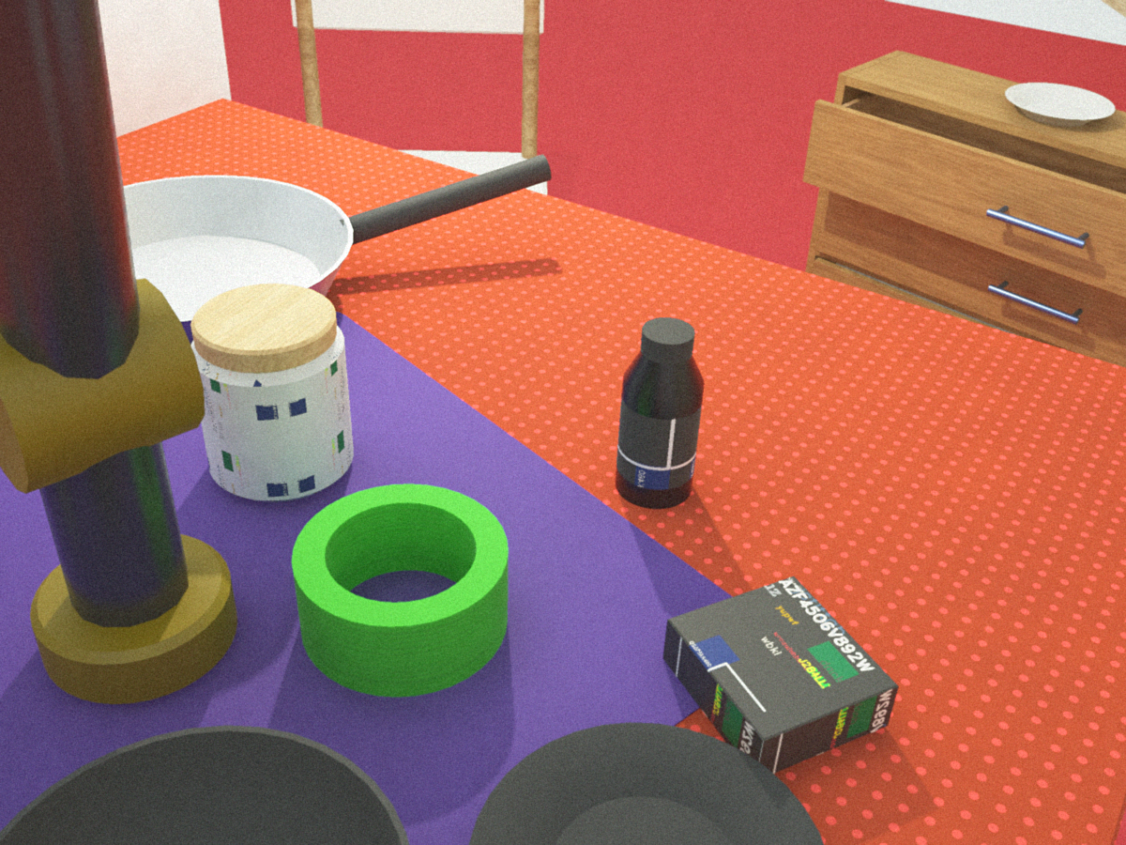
Q: Between the roll of tape at <404, 631> and the box at <778, 674>, what's the distance, in millimeters? A rough figure will do. Reply in plain English.
A: Roughly 178 millimeters.
Q: Tell me if the bottle at <660, 417> would slide into a 30 millimeters opening without touching the sides. Return a boolean.
A: false
Q: Give the true size of the bottle at <660, 417> along its longest axis. Answer in millimeters. A rough figure will do. Reply in plain English.
A: 116 millimeters end to end.
Q: Let's figure out how wide the box at <778, 674> is. Answer in millimeters. A rough figure will do. Reply in plain English.
A: Approximately 82 millimeters.
Q: Exceeds 200 millimeters in width: the roll of tape at <404, 631>? Return a boolean.
A: false
Q: Give me the direct distance from the jar at <273, 391> to the bottle at <660, 417>. Answer in millimeters. A rough figure will do. Reply in plain English.
A: That's roughly 215 millimeters.
